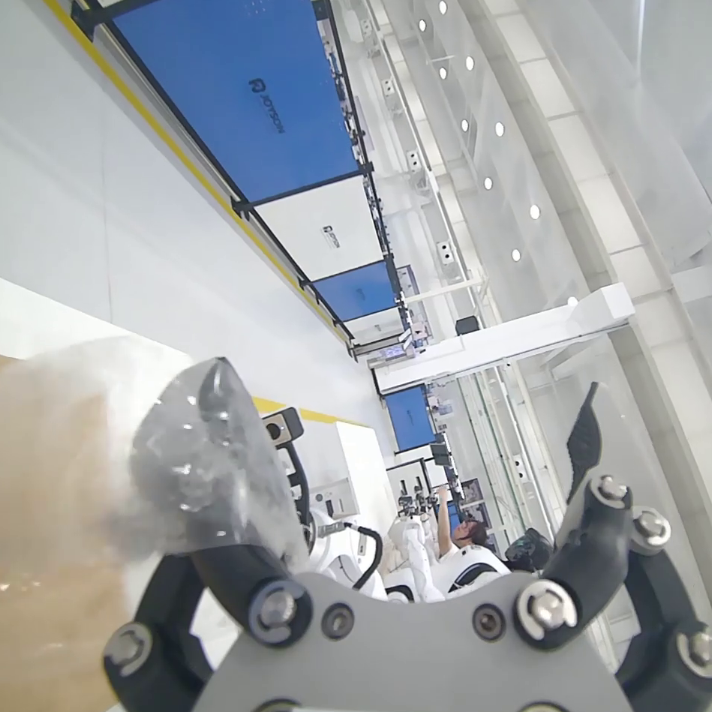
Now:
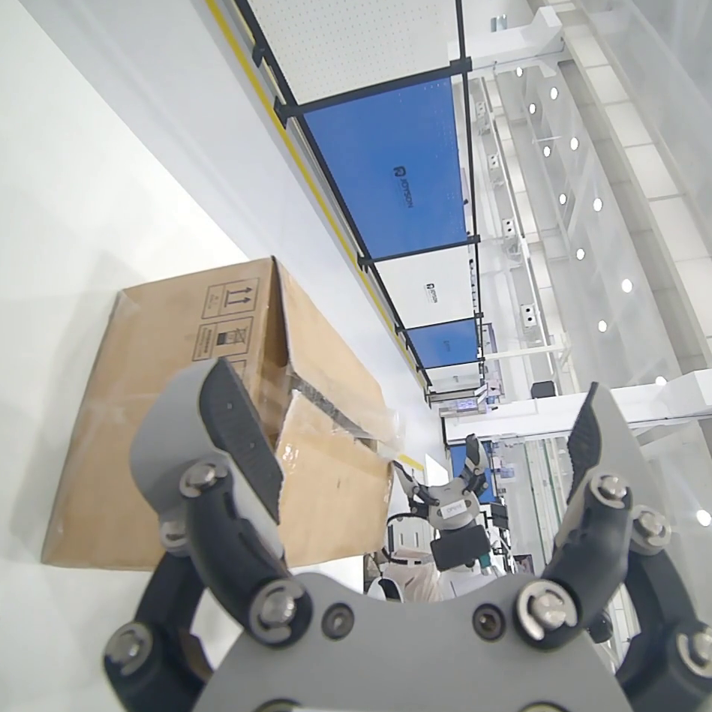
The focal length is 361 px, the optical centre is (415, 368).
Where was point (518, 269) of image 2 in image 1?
[429, 205]
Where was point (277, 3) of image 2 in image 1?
out of view
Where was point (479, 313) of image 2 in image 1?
[389, 255]
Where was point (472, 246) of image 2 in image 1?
[366, 177]
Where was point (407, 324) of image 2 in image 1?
[312, 276]
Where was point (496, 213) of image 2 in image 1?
[398, 145]
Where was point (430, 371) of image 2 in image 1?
[349, 323]
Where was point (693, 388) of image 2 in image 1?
[601, 304]
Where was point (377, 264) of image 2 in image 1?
[258, 208]
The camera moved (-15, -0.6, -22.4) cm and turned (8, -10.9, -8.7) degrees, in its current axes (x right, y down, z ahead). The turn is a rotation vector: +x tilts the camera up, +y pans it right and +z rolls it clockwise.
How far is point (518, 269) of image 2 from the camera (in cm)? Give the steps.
In image 1: (429, 205)
Lens distortion: small
Corrected for the turn = (429, 205) rotated by (-8, 10.9, 8.7) degrees = (517, 267)
Disparity in y = 267 − 269 = -2 px, too small to triangulate
Depth by eye ≈ 692.3 cm
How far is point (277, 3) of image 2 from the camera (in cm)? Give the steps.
In image 1: out of view, so can't triangulate
Depth by eye ≈ 162.2 cm
